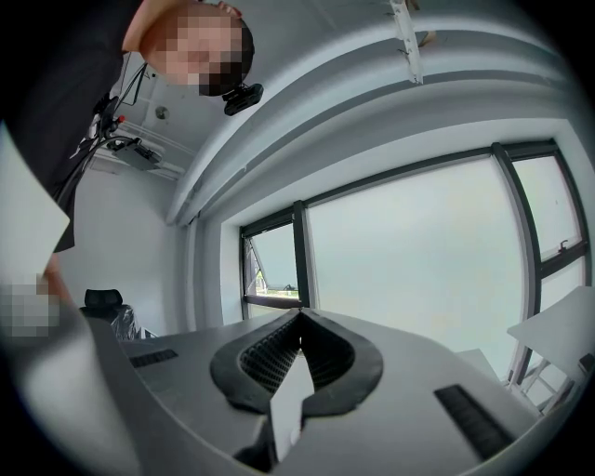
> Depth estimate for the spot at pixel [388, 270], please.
Approx. 0.804 m
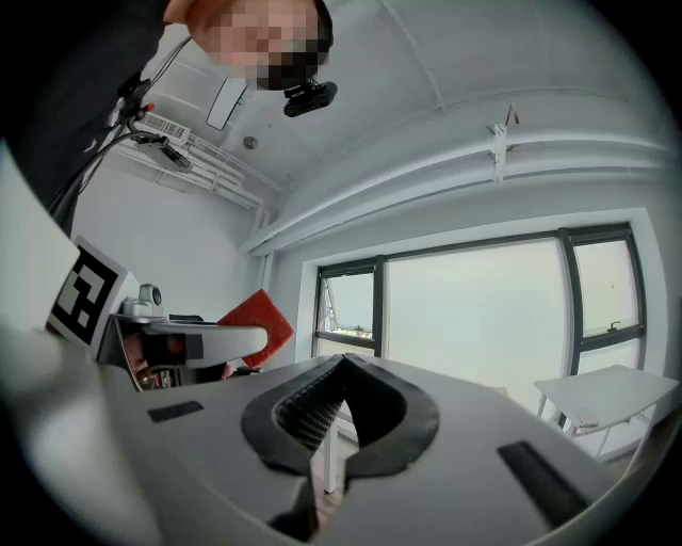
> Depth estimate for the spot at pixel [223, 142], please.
Approx. 1.566 m
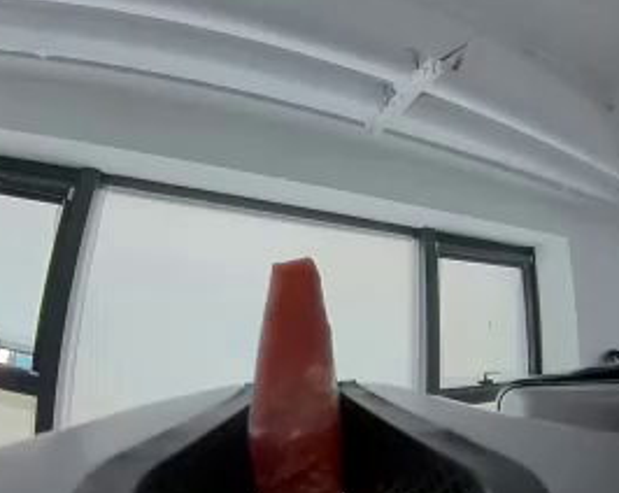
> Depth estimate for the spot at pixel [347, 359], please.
Approx. 1.591 m
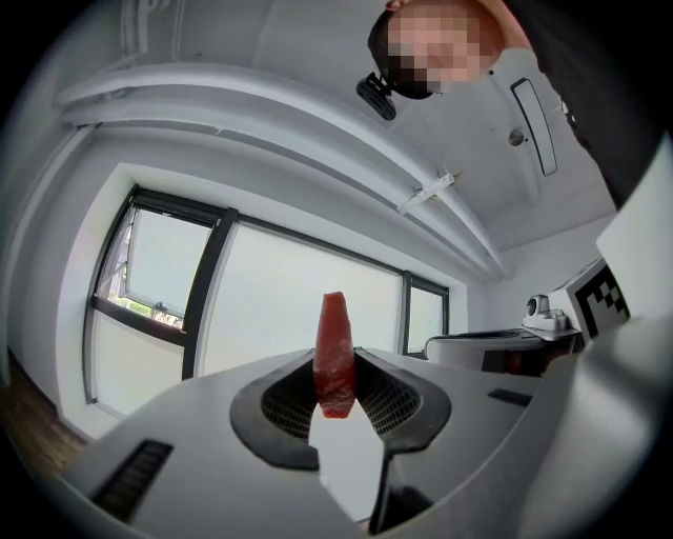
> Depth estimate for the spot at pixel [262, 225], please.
Approx. 1.027 m
